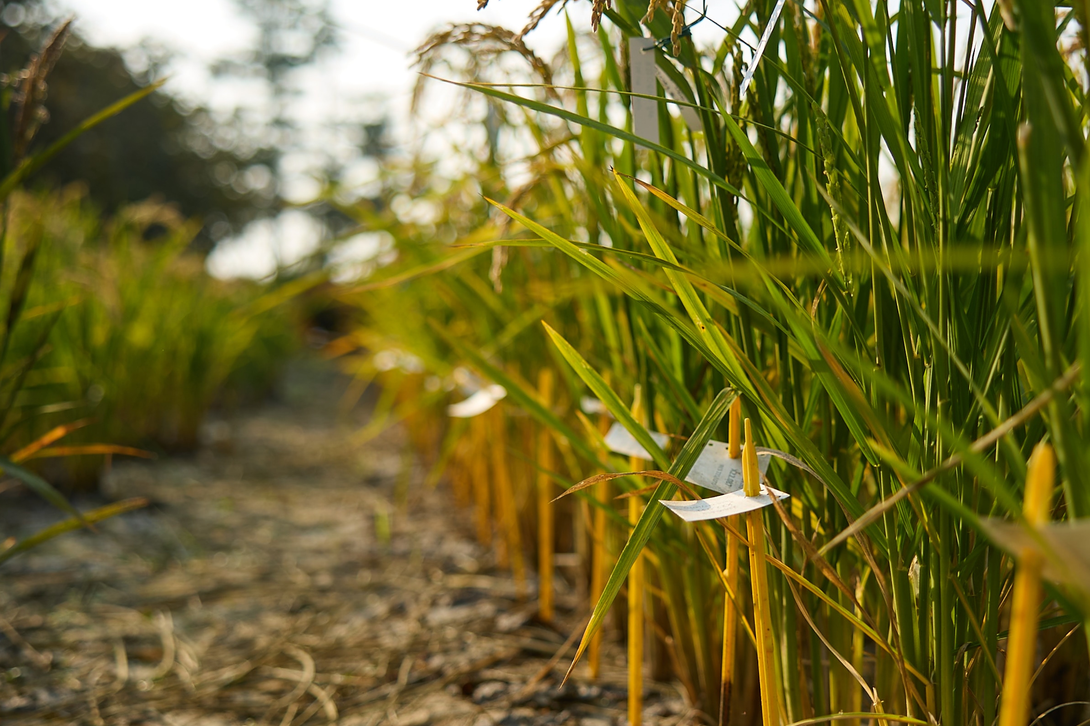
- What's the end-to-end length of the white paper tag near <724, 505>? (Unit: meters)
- 0.095 m
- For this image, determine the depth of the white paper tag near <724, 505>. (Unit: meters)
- 0.849 m
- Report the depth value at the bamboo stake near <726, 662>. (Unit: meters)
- 0.982 m
